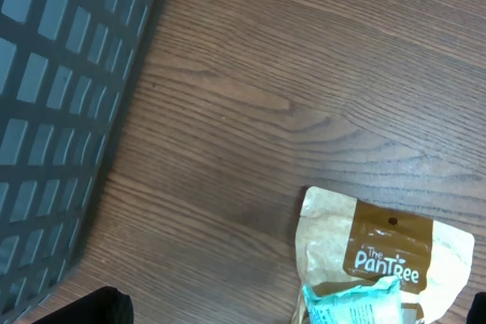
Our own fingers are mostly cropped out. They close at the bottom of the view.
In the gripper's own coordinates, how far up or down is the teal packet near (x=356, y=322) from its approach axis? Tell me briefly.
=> Should be 14 cm down.
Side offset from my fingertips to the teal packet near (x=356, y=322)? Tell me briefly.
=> Should be 5 cm right.
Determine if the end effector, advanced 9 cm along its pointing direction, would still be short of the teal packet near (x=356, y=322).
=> yes
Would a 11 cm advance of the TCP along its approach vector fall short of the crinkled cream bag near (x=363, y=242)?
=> yes
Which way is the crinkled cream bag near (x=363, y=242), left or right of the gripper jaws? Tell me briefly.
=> Right, that's it.
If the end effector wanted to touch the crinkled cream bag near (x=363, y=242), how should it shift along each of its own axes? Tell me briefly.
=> Go 6 cm right, 9 cm down and 16 cm forward.
